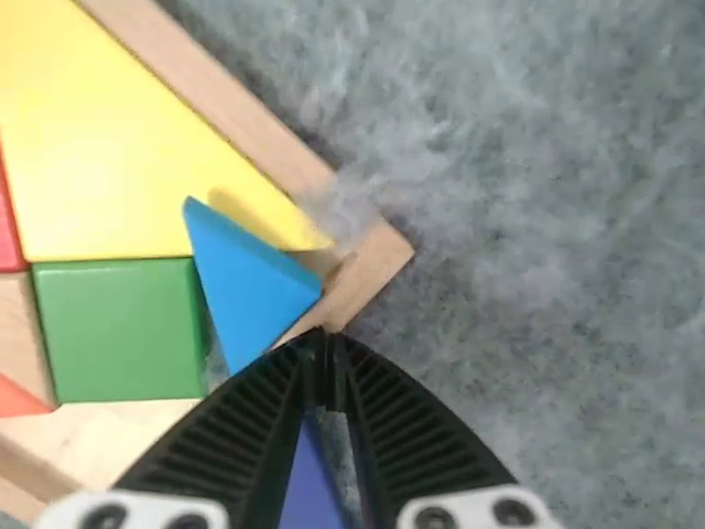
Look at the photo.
> What depth would a depth sensor at the camera report for the blue triangle at (248, 289) (cm)? Roughly is fine.
roughly 11 centimetres
> From the viewpoint of this shot, is the point at (270, 459) under 6.5 centimetres away? Yes or no?
no
> Judging from the image, how far is the blue triangle at (248, 289) from the point at (467, 84) (cm)? Roughly is fine.
roughly 7 centimetres
> The point at (615, 366) is how far from the camera (cm)? Roughly is fine.
roughly 14 centimetres
> From where this photo was taken, how far away is the point at (500, 213) (cm)? Roughly is fine.
roughly 12 centimetres
> Distance of the point at (294, 429) from the lens (cm)? Roughly is fine.
roughly 11 centimetres
> is the point at (467, 84) further away than 23 centimetres from cam
Yes or no?
no
> From this vantage point, how far off is the point at (286, 151) (cm)? Roughly is fine.
roughly 11 centimetres
